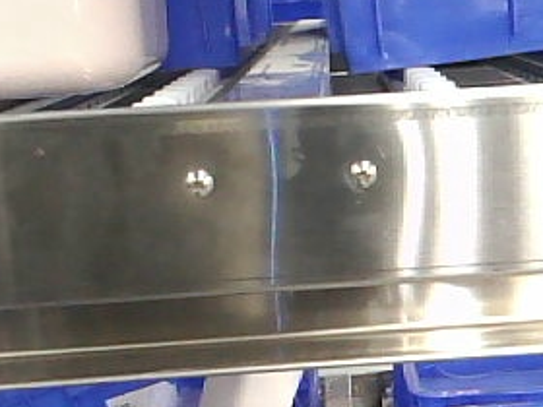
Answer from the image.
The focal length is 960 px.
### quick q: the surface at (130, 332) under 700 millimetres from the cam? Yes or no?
yes

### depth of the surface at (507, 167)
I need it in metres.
Around 0.326 metres.

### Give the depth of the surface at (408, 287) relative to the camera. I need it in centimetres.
I'd say 34.5 centimetres.

